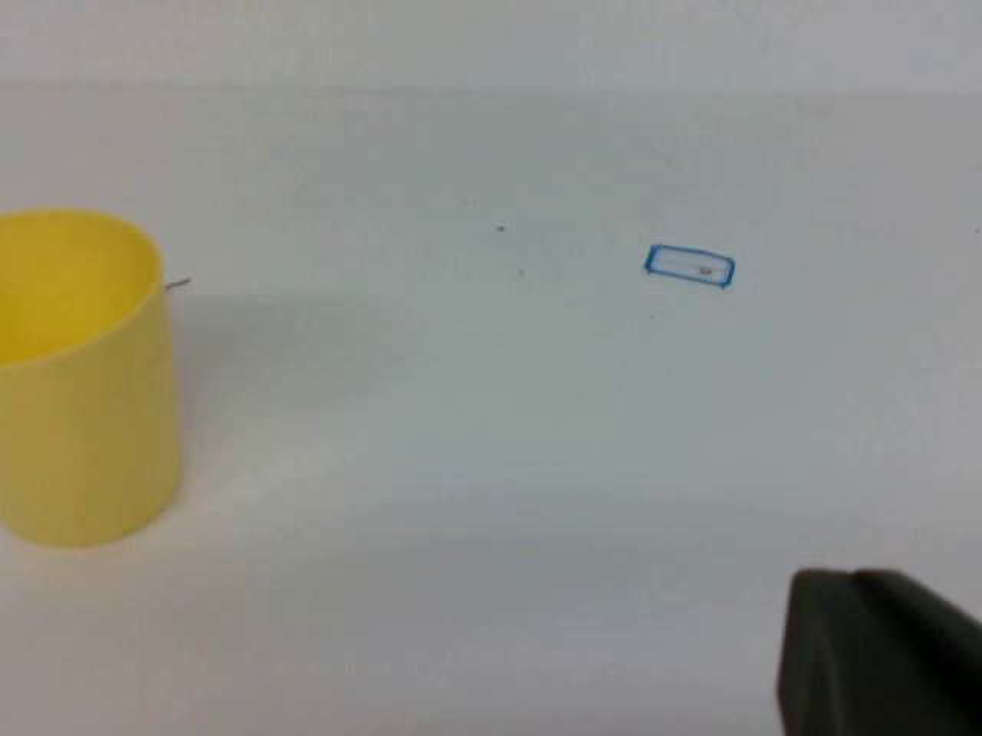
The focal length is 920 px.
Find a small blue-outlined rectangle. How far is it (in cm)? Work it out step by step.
Pixel: (688, 267)
Endpoints: (648, 256), (734, 274)
Size in pixels = √((734 − 648)² + (274 − 256)²) = 88 px
Physical size ≈ 3.9 cm
Depth = focal length × physical size / size in pixels = 920 × 3.9 / 88 = 40.8 cm
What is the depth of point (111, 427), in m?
0.269
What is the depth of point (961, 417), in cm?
35.5
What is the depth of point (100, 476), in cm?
27.9
